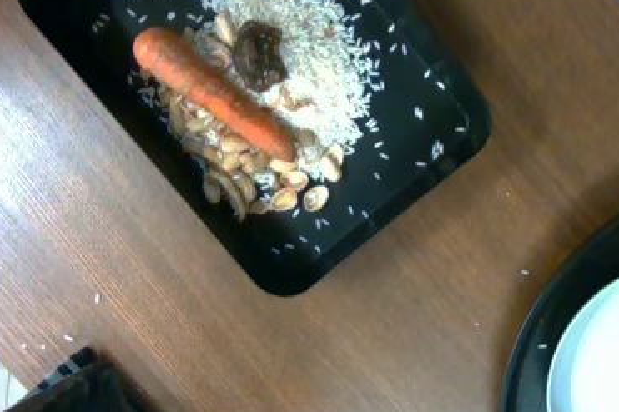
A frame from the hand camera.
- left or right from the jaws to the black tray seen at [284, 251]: left
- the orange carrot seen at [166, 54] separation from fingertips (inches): 12
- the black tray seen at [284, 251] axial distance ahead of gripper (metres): 0.26
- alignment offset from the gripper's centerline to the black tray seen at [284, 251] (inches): left by 3; down by 5
